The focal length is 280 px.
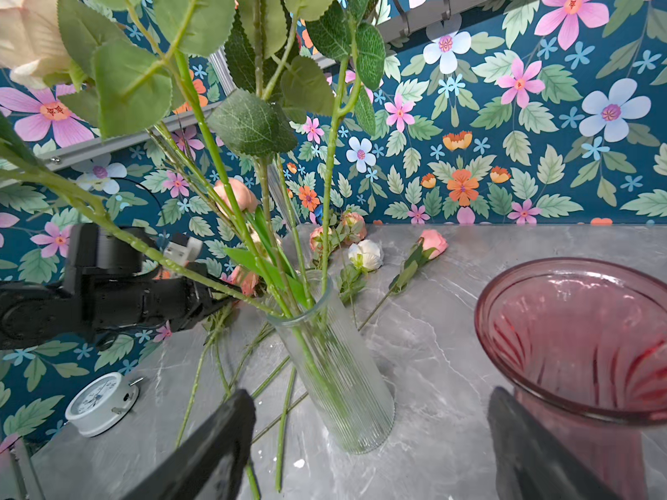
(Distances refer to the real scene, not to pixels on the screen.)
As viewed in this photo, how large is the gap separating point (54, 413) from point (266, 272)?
26.83 inches

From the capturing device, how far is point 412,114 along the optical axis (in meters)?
0.571

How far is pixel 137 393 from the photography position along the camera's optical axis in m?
0.557

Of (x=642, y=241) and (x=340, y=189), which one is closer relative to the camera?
(x=642, y=241)

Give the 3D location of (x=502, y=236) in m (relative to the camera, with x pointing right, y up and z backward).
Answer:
(0.345, 0.026, -0.534)

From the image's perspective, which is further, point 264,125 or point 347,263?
point 347,263

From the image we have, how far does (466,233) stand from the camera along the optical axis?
58.5 cm

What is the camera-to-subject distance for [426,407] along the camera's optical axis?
0.340 m

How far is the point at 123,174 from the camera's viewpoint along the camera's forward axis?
681 mm

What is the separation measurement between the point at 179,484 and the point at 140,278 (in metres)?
0.403

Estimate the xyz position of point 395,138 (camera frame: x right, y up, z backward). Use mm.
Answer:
(144, 235, -619)

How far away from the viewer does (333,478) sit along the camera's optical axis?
322mm

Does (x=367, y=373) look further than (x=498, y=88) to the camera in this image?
No

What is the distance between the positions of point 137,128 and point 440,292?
0.452m

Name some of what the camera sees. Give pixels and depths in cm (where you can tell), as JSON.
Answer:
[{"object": "clear ribbed vase", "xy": [339, 380]}, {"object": "small white clock", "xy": [103, 402], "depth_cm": 51.8}]

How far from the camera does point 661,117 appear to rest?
37.1cm

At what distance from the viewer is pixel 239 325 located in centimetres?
62.1

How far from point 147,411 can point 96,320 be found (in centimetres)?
24.2
